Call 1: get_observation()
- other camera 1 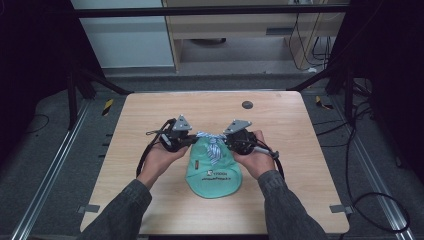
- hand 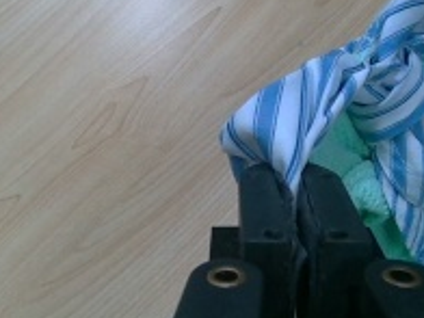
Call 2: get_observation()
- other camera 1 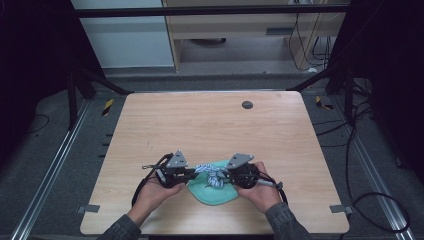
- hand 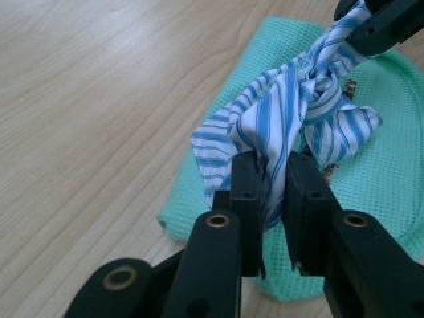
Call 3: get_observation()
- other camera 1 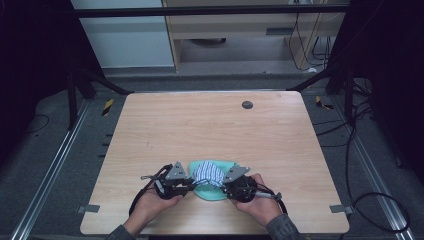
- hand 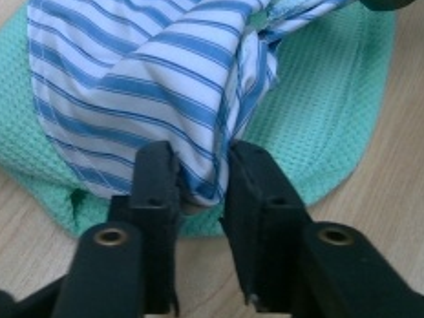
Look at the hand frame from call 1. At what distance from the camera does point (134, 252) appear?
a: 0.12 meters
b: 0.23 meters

b: 0.23 meters

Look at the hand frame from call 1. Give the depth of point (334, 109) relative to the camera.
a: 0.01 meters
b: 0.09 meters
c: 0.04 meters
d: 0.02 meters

b: 0.09 meters

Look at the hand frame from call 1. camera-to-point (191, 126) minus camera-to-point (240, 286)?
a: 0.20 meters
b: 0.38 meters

a: 0.20 meters

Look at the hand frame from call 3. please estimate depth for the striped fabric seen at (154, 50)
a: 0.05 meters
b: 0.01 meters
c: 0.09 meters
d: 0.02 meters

c: 0.09 meters

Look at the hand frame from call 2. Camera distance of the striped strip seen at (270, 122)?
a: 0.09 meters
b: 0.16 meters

a: 0.09 meters

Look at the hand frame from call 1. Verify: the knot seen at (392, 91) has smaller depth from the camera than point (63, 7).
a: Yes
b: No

a: Yes

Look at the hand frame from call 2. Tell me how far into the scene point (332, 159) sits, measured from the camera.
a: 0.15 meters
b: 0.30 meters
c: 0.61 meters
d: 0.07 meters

a: 0.15 meters

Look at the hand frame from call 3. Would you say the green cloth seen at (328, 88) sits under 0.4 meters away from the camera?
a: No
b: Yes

b: Yes

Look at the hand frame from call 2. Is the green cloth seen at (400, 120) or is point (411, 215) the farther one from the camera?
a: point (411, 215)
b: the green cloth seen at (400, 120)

b: the green cloth seen at (400, 120)

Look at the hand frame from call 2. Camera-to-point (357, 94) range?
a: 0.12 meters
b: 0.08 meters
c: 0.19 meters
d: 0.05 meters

c: 0.19 meters

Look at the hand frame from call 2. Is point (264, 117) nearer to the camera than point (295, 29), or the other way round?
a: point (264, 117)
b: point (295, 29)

a: point (264, 117)

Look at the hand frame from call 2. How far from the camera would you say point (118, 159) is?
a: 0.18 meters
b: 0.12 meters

a: 0.18 meters

